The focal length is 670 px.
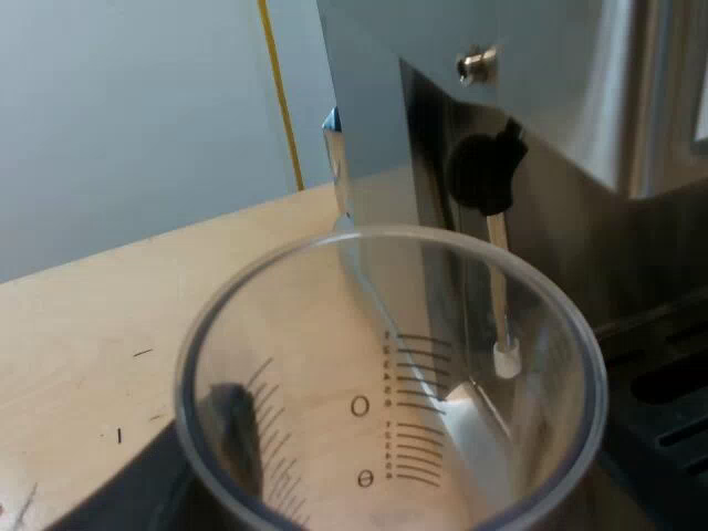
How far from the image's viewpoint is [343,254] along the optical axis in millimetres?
98

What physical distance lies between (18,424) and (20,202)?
622 mm

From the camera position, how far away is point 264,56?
0.96m

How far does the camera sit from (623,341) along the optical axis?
33.4cm

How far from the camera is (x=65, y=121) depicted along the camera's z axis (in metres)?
0.91

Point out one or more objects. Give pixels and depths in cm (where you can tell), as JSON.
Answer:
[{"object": "black steam knob", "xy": [483, 172], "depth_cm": 24.0}, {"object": "clear measuring glass", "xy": [387, 387]}]

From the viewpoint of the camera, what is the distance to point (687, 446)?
284 millimetres

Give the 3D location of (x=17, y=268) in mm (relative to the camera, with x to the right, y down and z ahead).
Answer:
(-513, -21, 1004)

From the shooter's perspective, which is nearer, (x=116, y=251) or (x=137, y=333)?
(x=137, y=333)

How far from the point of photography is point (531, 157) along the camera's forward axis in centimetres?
25.6

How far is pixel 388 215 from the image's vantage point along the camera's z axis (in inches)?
12.46

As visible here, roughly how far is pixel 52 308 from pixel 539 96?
454mm

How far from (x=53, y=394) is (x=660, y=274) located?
37.2 centimetres

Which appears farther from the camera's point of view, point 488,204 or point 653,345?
point 653,345

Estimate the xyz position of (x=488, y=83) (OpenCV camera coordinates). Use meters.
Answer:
(0.034, -0.054, 0.182)

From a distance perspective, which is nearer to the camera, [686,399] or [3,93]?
[686,399]

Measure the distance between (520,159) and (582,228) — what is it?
0.06 m

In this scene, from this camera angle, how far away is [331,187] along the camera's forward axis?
0.59 m
